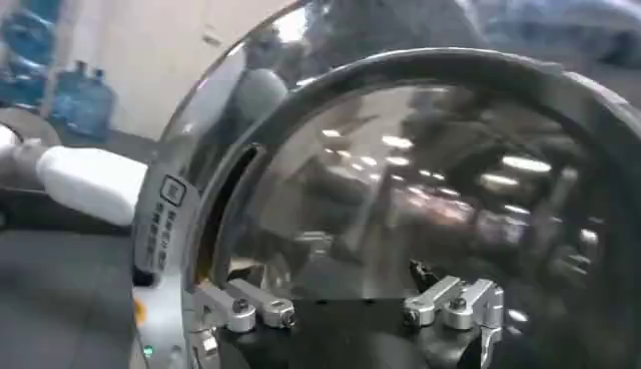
The surface at 157,38 — depth?
[a] 199 cm
[b] 399 cm
[c] 282 cm
[d] 140 cm
c
The surface at 165,17 — depth?
[a] 527 cm
[b] 281 cm
b
The surface at 75,22 — depth?
[a] 126 cm
[b] 247 cm
b
The surface at 145,104 — depth?
[a] 747 cm
[b] 467 cm
[c] 291 cm
c
The surface at 84,100 — depth?
[a] 318 cm
[b] 162 cm
[c] 227 cm
[d] 115 cm
c
